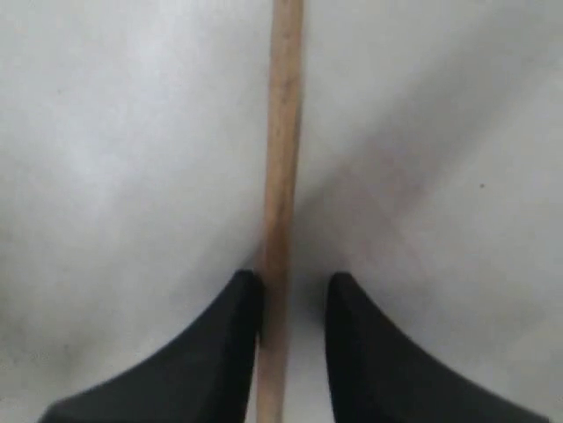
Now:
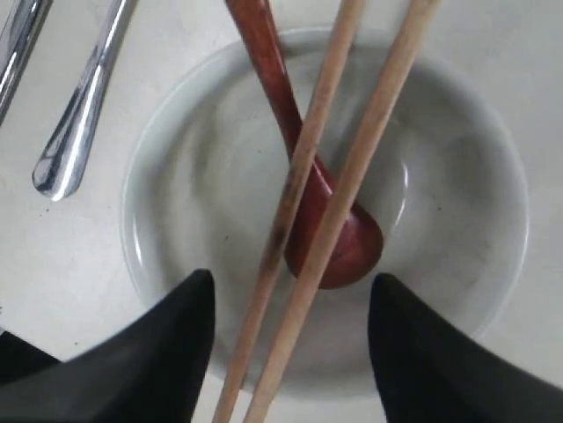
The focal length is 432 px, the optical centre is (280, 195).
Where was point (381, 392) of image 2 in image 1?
on the gripper
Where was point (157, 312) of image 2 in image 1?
on the gripper
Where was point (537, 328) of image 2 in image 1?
out of view
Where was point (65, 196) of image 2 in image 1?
out of view
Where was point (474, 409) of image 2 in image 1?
on the gripper
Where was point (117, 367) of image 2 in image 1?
on the gripper
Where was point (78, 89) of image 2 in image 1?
out of view
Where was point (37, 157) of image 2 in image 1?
out of view
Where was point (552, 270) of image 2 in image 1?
out of view
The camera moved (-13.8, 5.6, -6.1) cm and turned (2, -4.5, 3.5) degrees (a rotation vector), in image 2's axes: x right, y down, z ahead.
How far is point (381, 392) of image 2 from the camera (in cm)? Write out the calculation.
In image 1: it moves with the camera, so can't triangulate
Depth by eye ~ 10.6 cm
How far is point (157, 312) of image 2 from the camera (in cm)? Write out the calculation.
In image 1: it moves with the camera, so can't triangulate
Depth by eye ~ 9.0 cm
